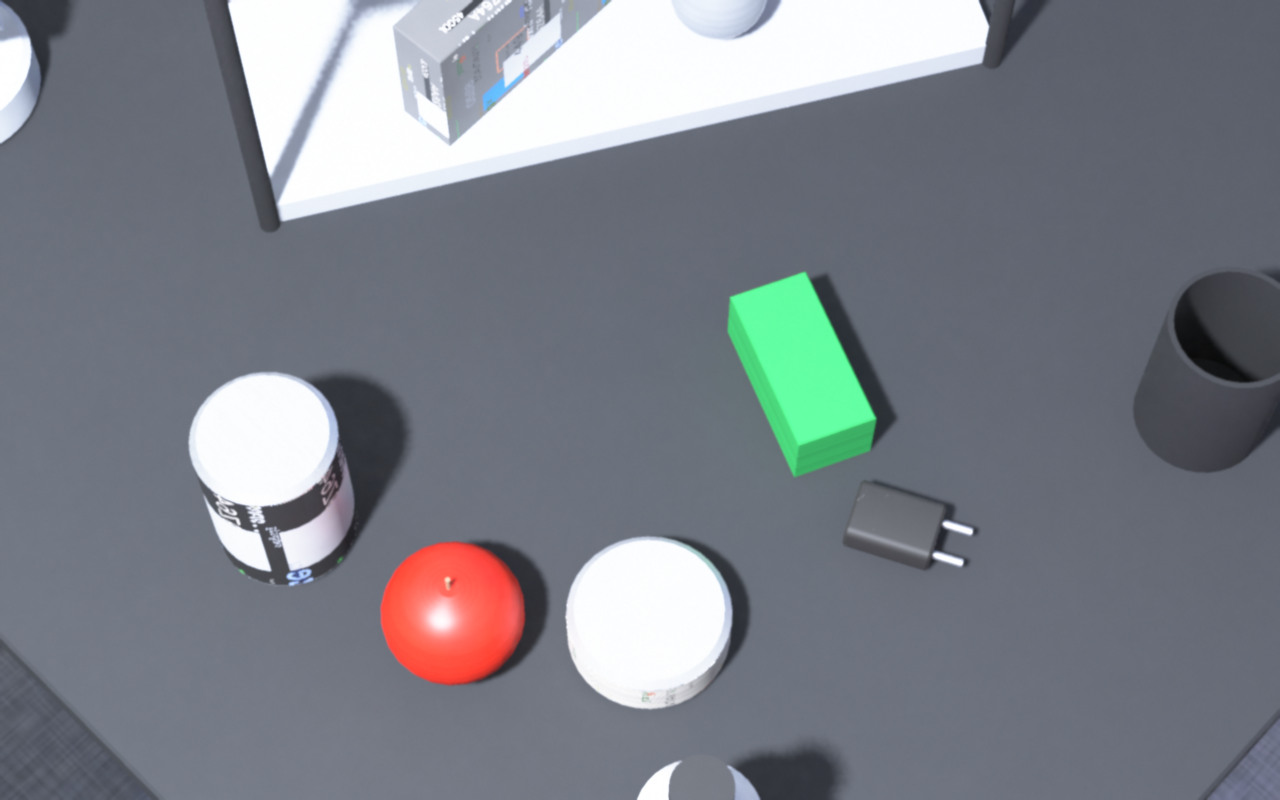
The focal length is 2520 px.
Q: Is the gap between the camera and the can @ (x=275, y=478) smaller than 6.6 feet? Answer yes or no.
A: Yes.
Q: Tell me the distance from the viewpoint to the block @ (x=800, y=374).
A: 4.4 feet.
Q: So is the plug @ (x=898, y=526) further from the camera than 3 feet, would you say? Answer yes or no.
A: Yes.
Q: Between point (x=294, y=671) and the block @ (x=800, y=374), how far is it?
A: 1.0 feet.
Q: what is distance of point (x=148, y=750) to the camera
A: 4.2 feet.
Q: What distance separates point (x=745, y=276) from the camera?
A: 4.7 feet.
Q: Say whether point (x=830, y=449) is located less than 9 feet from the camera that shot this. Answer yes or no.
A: Yes.
